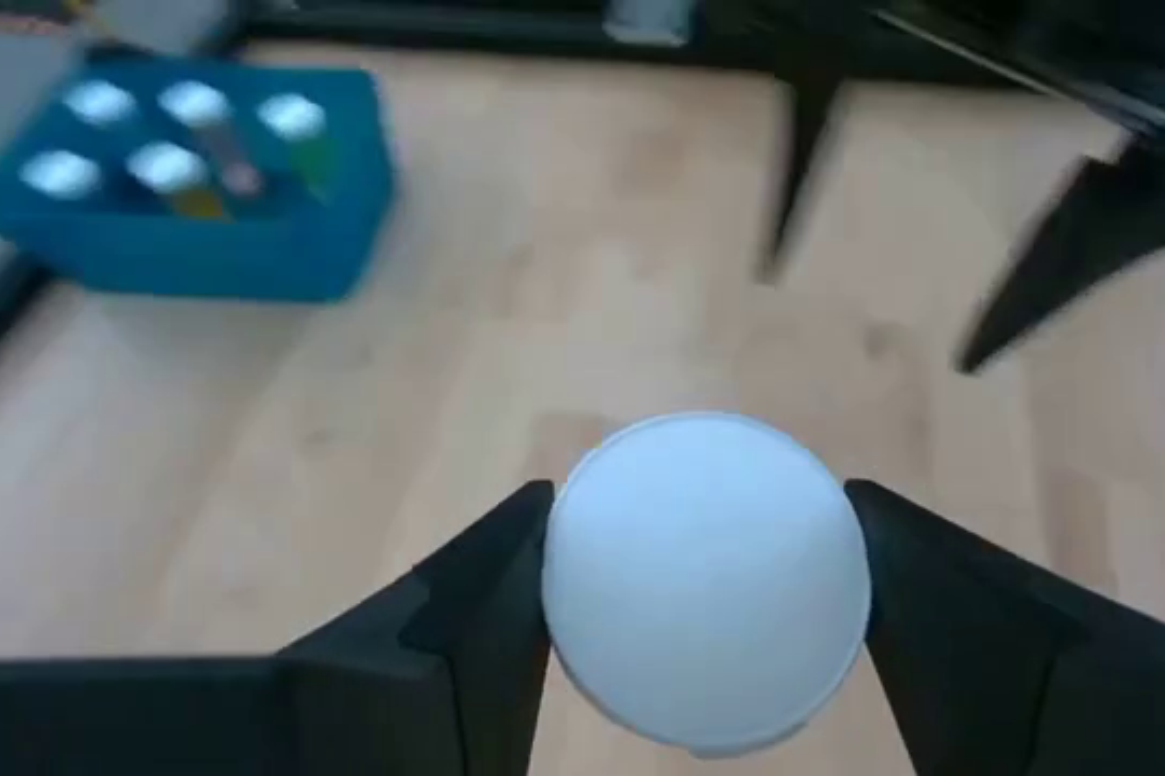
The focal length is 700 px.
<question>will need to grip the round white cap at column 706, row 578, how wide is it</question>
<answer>4.4 cm</answer>
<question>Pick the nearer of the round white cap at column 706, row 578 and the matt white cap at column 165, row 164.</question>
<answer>The round white cap</answer>
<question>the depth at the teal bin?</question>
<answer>34.2 cm</answer>
